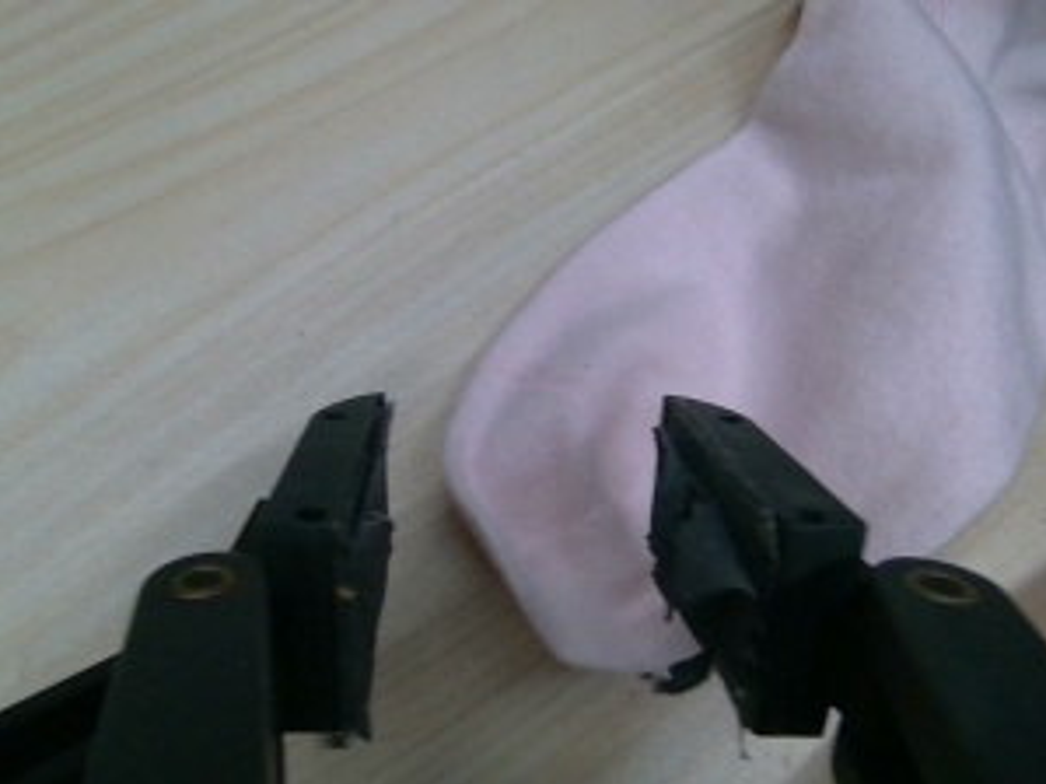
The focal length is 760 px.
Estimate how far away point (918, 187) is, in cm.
11.9
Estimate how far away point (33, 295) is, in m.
0.13
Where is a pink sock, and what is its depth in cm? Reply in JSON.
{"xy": [841, 288], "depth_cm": 10.7}
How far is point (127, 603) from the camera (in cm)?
11.5
